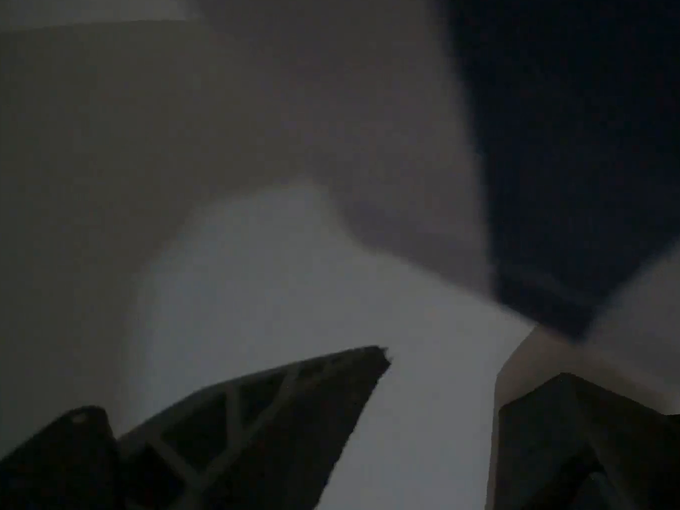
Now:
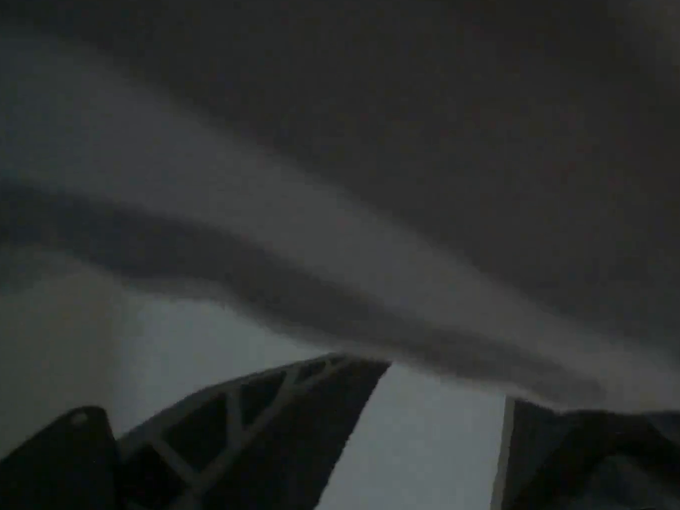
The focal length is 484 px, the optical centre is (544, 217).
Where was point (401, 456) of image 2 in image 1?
[395, 485]
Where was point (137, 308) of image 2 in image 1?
[142, 344]
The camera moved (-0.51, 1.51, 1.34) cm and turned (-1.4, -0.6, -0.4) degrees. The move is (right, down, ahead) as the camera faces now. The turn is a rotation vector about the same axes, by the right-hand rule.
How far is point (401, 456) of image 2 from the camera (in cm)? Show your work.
Same point in image 1: (395, 485)
Lens distortion: too large to triangulate
Estimated depth ≈ 24.6 cm
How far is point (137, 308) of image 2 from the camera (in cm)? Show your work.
Same point in image 1: (142, 344)
Lens distortion: too large to triangulate
Estimated depth ≈ 24.0 cm
